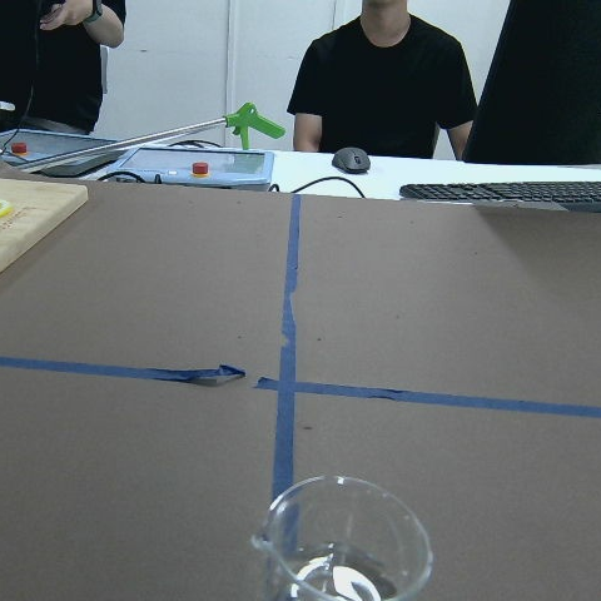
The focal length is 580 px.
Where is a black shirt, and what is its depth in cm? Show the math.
Pixel: (386, 77)
Edges: (297, 81), (471, 89)
Size in the image = sqrt((471 - 297)**2 + (89 - 81)**2) = 174 px
Real size ~ 48.9 cm
Distance from the camera = focal length * real size / size in the image = 580 * 48.9 / 174 = 163.0 cm
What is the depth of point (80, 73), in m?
1.593
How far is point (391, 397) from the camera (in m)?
0.343
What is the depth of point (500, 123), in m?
0.704
